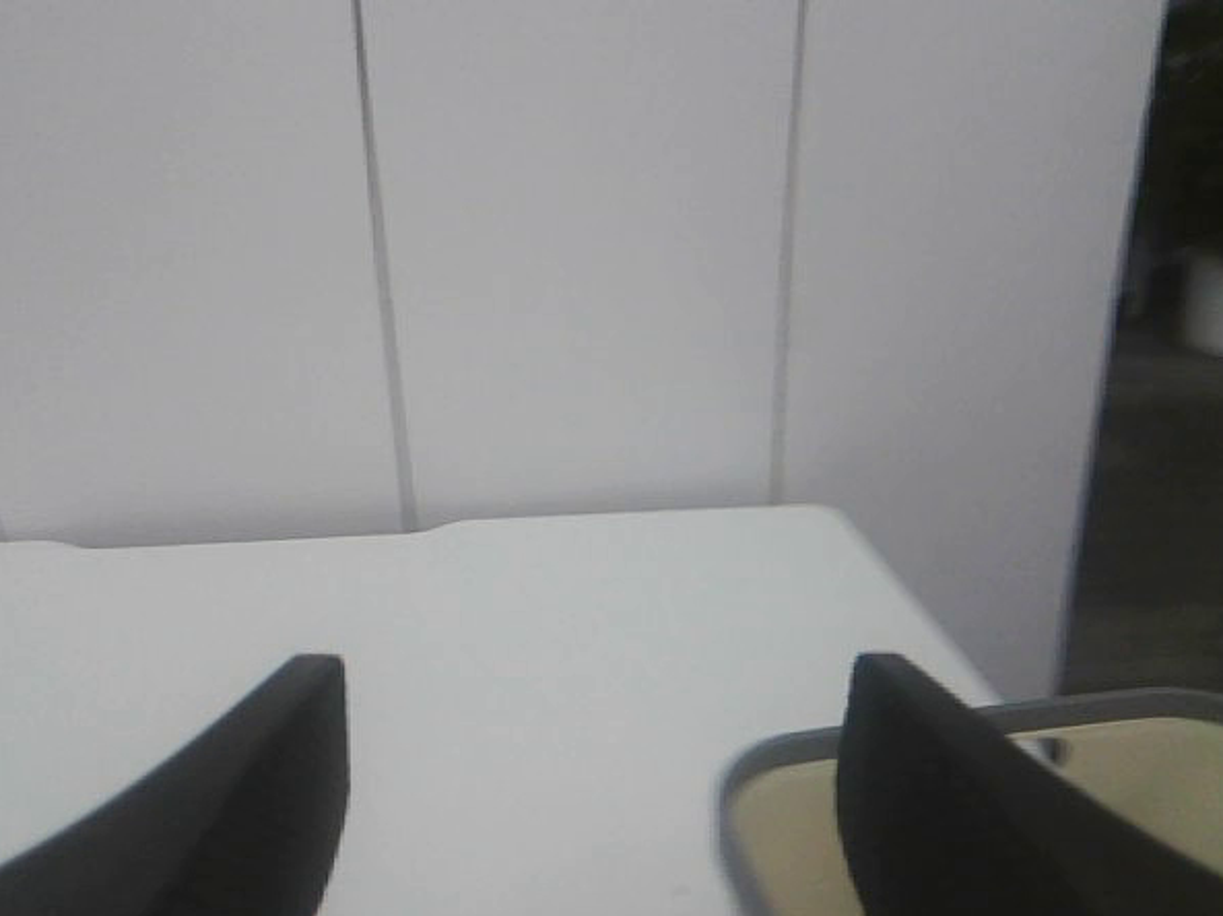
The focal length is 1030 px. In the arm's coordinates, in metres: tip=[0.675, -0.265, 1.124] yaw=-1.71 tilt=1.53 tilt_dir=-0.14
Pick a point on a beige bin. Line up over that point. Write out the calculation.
Beige bin: at (1153, 789)
Where the gripper would land: below the picture
Error right in the picture: about 0.270 m
Error up in the picture: about 0.260 m
Picture right, in the arm's axes = (cos(yaw), sin(yaw)) = (cos(-1.71), sin(-1.71)) = (-0.139, -0.990)
Picture up, in the arm's axes = (-sin(yaw), cos(yaw)) = (0.990, -0.139)
Move = error right * picture right + error up * picture up = 0.270 * (-0.139, -0.990) + 0.260 * (0.990, -0.139) = (0.220, -0.303) m
Goal = tip + move = (0.675, -0.265) + (0.220, -0.303) = (0.895, -0.568) m
Distance to move = sqrt(0.220^2 + (-0.303)^2) = 0.374 m
Lined up to begin with (within 0.02 m)? 0.374 >= 0.02, so no
